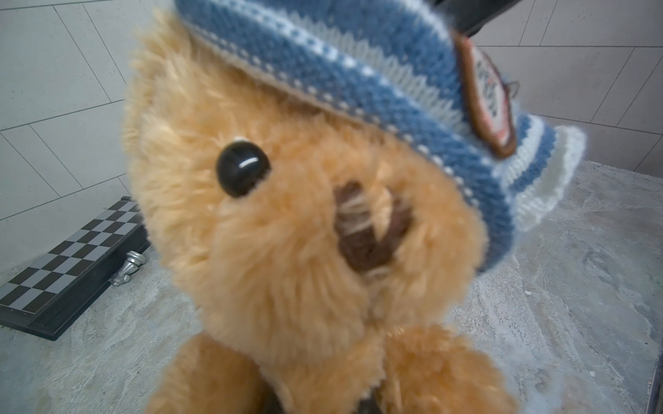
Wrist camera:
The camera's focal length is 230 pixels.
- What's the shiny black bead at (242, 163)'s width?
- 0.5 in
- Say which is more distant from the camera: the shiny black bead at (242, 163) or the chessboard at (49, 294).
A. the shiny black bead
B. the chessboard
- B
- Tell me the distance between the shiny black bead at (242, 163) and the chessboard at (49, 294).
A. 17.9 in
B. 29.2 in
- A
